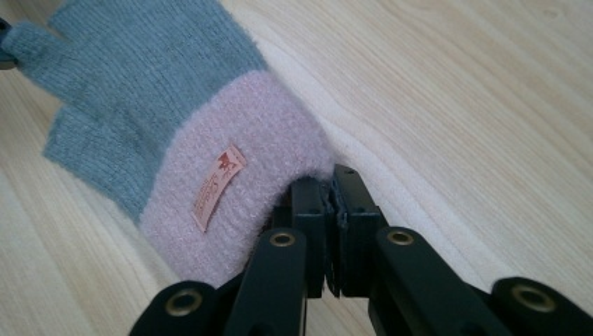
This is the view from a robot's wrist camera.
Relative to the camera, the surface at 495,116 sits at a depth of 0.185 m.
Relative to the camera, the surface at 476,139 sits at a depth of 0.179 m.
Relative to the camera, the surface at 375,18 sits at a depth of 0.207 m.
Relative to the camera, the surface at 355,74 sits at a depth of 0.192 m.
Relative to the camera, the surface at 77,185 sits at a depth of 0.165 m.
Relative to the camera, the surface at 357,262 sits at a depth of 0.076 m.
